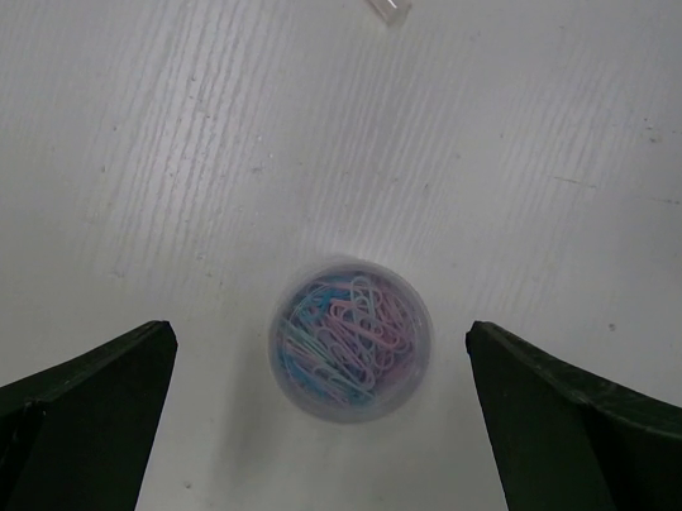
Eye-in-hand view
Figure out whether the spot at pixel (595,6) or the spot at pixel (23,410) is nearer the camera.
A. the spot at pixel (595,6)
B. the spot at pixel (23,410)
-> B
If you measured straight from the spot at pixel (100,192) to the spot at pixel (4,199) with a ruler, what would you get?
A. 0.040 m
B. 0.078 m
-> A
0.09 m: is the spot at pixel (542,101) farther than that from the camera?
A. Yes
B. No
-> A
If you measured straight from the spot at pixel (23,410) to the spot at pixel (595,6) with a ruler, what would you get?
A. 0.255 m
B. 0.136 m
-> A
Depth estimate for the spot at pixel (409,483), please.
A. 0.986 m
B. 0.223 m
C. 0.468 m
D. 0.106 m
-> B
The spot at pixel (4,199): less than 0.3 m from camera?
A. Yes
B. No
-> A
